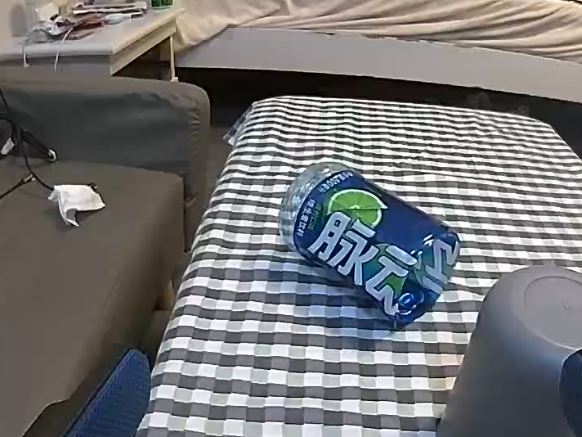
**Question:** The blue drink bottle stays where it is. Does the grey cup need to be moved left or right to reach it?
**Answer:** Left

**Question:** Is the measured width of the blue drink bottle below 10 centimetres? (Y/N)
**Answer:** Y

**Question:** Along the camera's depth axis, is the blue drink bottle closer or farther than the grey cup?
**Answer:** Farther

